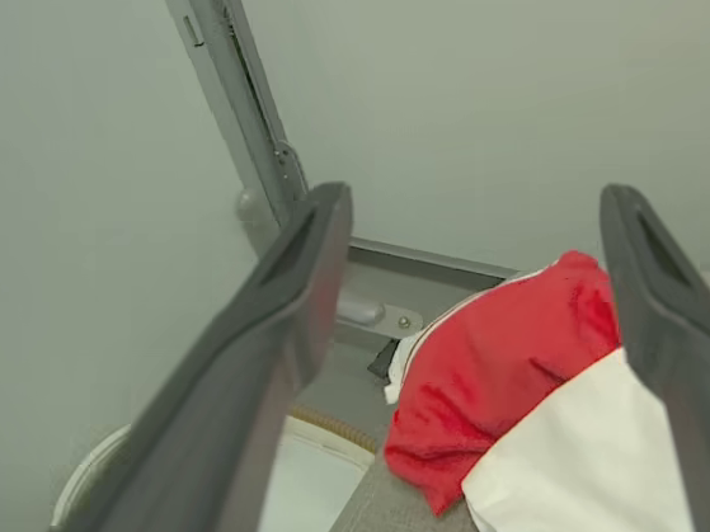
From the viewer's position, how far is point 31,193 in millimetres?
593

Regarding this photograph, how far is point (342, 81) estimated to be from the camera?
2.553 ft

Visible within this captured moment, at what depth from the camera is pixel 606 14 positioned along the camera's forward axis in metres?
0.53

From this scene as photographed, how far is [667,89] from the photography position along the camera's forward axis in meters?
0.55

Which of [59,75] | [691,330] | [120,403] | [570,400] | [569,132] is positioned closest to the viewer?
[691,330]

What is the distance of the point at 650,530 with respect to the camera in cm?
25.0

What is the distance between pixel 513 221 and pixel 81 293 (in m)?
0.49

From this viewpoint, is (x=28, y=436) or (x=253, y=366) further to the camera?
(x=28, y=436)

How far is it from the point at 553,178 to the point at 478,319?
403 mm

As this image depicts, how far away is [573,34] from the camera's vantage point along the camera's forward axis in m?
0.56

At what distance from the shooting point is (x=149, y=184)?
27.18 inches

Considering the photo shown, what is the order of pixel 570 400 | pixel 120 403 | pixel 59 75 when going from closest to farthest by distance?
pixel 570 400, pixel 59 75, pixel 120 403

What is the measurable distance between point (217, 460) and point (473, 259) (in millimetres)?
816

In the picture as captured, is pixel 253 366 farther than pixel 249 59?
No

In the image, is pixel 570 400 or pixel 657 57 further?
pixel 657 57

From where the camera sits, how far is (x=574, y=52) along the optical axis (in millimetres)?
575

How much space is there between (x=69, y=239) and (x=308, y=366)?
607mm

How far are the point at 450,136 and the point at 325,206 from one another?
0.67m

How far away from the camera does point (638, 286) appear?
80 millimetres

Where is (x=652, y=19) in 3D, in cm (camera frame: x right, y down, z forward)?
(27.3, -22.6, 51.1)

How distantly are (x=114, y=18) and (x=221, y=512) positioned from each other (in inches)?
25.44

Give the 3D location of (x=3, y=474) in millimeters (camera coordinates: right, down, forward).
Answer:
(-314, 185, 637)

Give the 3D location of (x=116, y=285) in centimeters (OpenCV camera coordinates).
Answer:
(-24.1, 1.6, 68.7)
